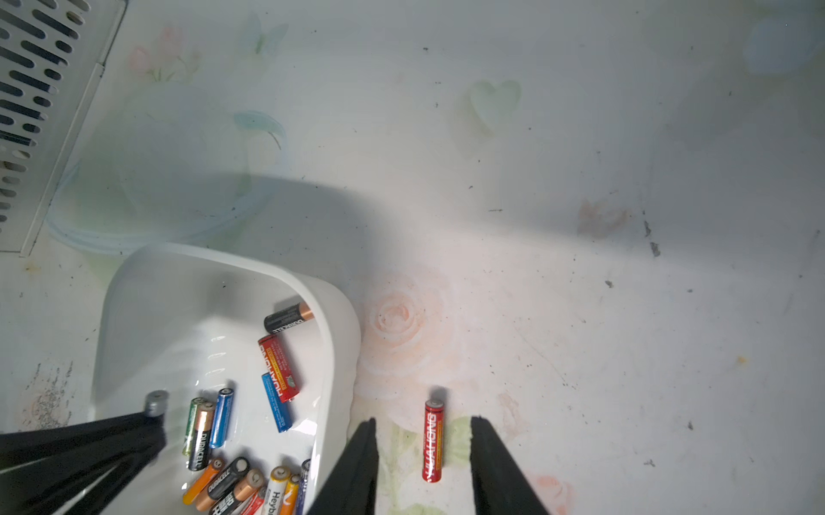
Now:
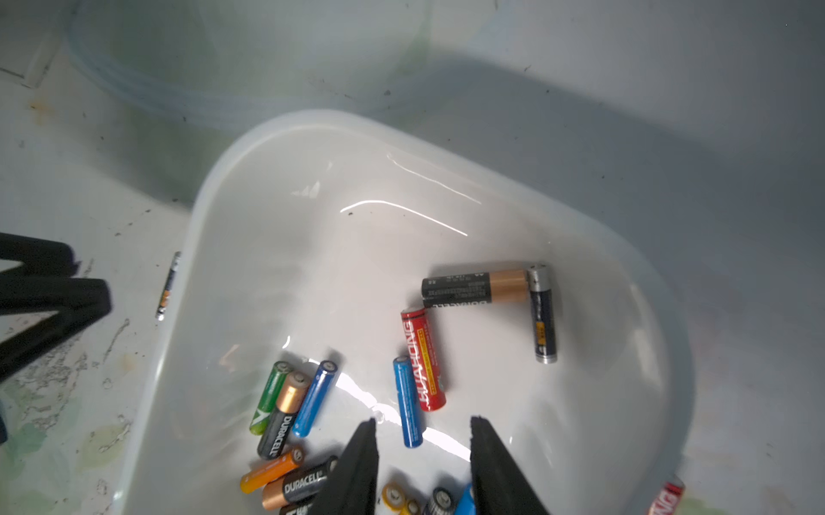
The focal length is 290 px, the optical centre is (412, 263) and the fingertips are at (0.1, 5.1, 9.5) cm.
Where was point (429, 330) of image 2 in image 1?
[277, 347]
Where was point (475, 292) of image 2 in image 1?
[291, 315]
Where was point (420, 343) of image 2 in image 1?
[269, 357]
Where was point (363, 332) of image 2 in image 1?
[243, 362]
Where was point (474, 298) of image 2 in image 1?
[292, 319]
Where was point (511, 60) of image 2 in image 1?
[294, 174]
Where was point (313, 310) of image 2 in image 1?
[211, 356]
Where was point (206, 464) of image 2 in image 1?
[153, 482]
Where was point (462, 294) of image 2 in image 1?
[285, 319]
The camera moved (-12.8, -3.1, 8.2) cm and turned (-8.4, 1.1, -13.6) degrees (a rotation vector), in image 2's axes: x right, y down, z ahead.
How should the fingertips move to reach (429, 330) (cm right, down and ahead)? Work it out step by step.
Match in image 1: (277, 347)
Lens distortion: small
Without the rotation = (277, 347) rotated by (8.4, -1.1, 13.6) degrees = (263, 270)
Disparity in x = 263 - 429 = -166 px
Pixels from centre = 263 - 412 = -149 px
Depth = (focal length * move right - pixels from centre * move ahead) / disparity = (290 * (-12.8) - (-149) * 8.2) / (-166) = (-3712 - (-1221.8)) / (-166) = -2490.2 / (-166) = 15.0 cm
Right of the camera ≈ 0.9 cm
Down from the camera ≈ 3.2 cm
From the fingertips = (right, down, depth) - fingertips = (0.9, 3.2, 15.0) - (0.1, 5.1, 9.5) = (0.8, -1.9, 5.5) cm
If I closed now, would that point be between the fingertips? no
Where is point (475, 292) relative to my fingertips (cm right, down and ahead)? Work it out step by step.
Match in image 1: (291, 315)
Lens distortion: small
Without the rotation = (291, 315) rotated by (8.4, -1.1, 13.6) degrees = (282, 242)
Disparity in x = 282 - 475 = -193 px
Pixels from centre = 282 - 412 = -130 px
Depth = (focal length * move right - pixels from centre * move ahead) / disparity = (290 * (-12.8) - (-130) * 8.2) / (-193) = (-3712 - (-1066)) / (-193) = -2646 / (-193) = 13.7 cm
Right of the camera = (x - centre x) * depth / focal length = (475 - 412) * 13.7 / 290 = 3.0 cm
Down from the camera = (y - centre y) * depth / focal length = (292 - 263) * 13.7 / 290 = 1.4 cm
From the fingertips = (right, down, depth) - fingertips = (3.0, 1.4, 13.7) - (0.1, 5.1, 9.5) = (2.9, -3.7, 4.2) cm
If I closed now, would that point be between the fingertips? no
